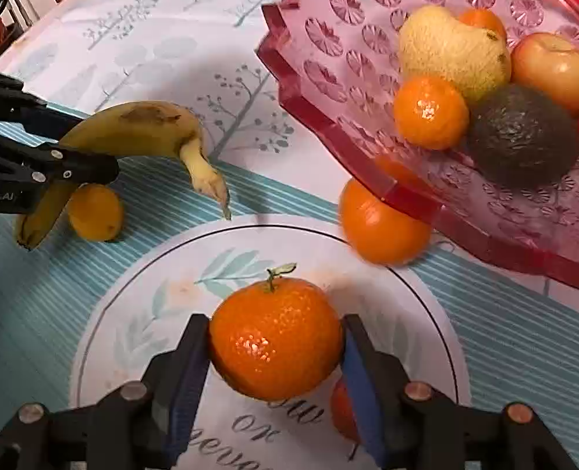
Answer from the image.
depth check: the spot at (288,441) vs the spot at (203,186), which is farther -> the spot at (203,186)
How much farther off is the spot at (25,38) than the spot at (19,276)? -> 17 cm
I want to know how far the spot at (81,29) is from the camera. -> 33 cm
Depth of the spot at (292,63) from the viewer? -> 15 cm
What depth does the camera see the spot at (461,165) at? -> 18 cm
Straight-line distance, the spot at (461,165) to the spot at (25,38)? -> 58 cm
